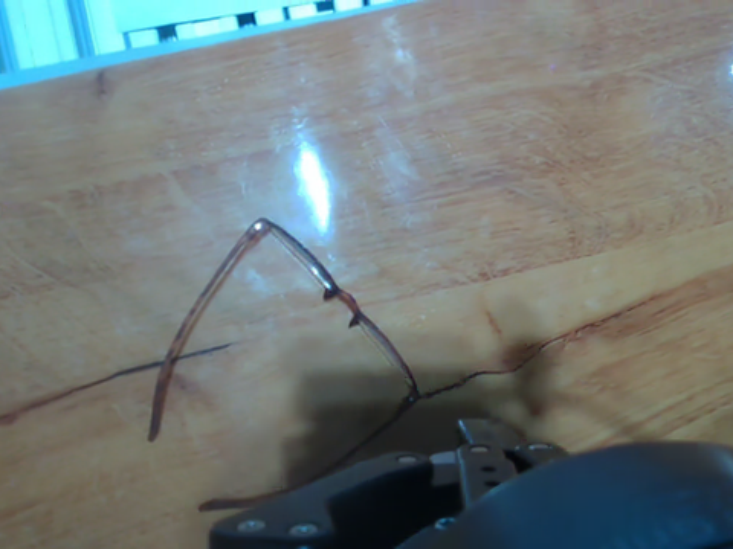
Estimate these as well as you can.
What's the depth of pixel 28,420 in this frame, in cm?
38.4 cm.
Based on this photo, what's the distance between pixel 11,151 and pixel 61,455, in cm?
17.1 cm.
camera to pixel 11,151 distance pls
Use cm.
38.3 cm.
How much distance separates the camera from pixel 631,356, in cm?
41.0 cm.
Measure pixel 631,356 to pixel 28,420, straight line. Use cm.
34.7 cm.
